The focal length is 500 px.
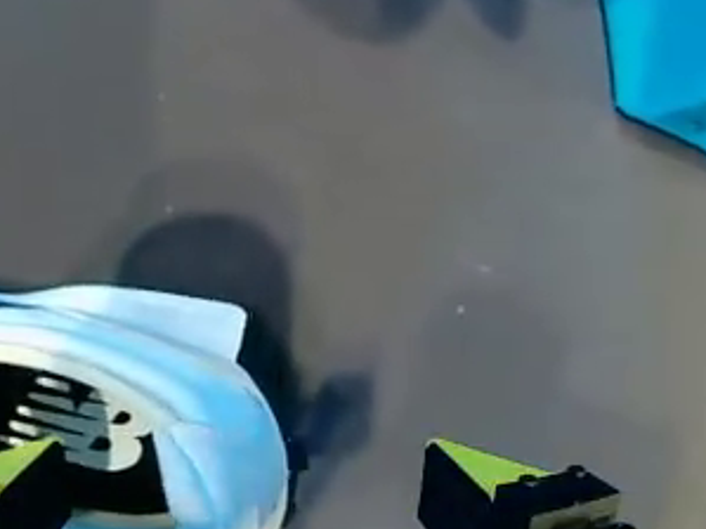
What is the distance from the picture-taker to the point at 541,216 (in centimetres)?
23.2

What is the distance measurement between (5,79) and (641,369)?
1.188ft

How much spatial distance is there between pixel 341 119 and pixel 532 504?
168mm

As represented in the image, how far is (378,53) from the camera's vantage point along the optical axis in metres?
0.208

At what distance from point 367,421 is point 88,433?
11.7 cm

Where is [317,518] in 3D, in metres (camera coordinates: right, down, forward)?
(-0.012, 0.116, 0.207)

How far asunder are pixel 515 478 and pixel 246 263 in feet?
0.454

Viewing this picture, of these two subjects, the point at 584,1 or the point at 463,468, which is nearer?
the point at 463,468

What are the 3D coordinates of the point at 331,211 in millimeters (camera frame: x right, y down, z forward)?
(-8, -22, 203)

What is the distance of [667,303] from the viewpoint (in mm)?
262

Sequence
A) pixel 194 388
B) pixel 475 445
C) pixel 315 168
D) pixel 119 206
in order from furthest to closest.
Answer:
pixel 475 445, pixel 315 168, pixel 119 206, pixel 194 388

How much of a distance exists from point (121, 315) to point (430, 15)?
19.0 centimetres

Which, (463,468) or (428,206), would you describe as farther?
(428,206)

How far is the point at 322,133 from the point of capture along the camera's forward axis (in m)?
0.202

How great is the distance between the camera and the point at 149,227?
18.4 centimetres

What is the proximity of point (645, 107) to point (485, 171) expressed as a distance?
11.2cm

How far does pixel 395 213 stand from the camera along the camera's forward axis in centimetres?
21.1

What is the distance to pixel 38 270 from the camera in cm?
17.1

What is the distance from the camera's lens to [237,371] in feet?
0.468

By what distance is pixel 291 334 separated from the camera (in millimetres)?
200

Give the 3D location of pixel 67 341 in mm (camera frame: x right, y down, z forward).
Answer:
(-69, 19, 106)

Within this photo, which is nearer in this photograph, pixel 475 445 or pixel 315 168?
pixel 315 168

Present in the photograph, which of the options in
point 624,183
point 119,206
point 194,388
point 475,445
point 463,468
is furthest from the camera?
point 624,183
